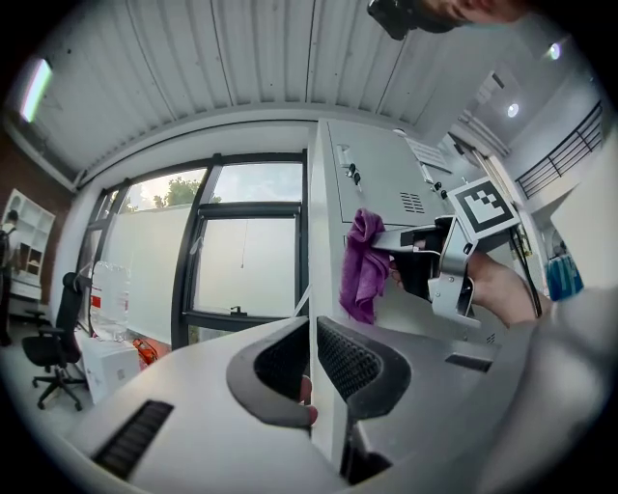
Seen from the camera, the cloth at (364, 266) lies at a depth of 210 mm.
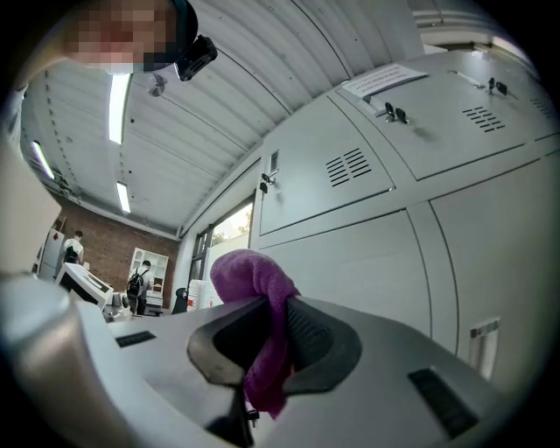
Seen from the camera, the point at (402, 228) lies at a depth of 118 mm.
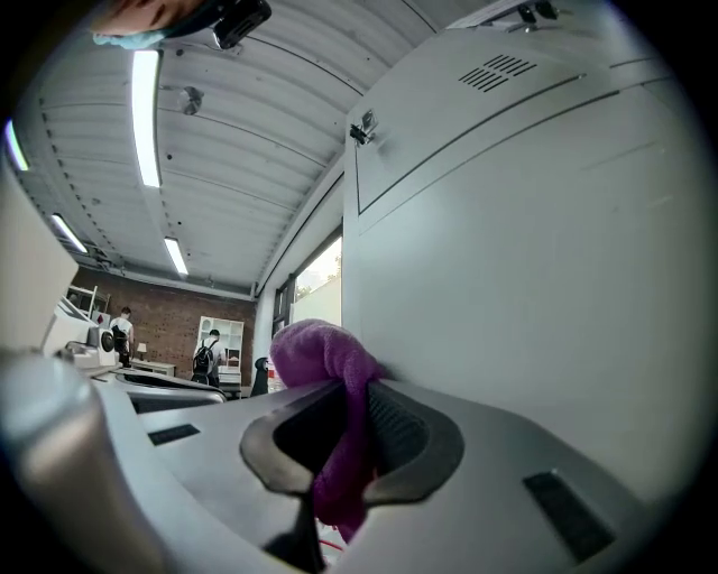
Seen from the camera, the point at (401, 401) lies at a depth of 74 mm.
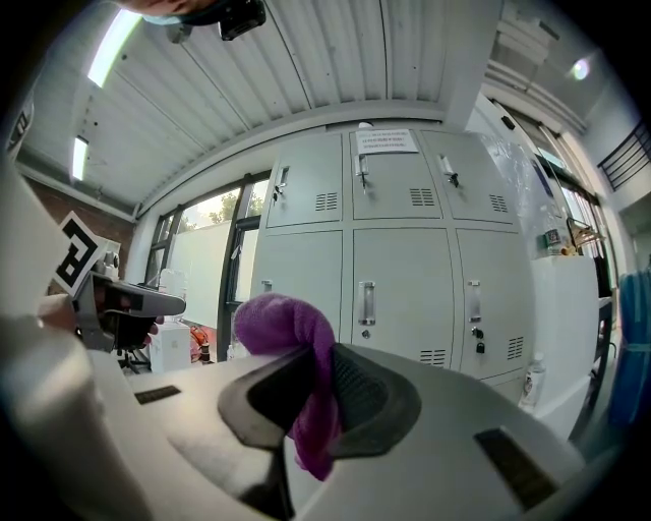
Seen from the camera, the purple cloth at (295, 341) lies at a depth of 103 mm.
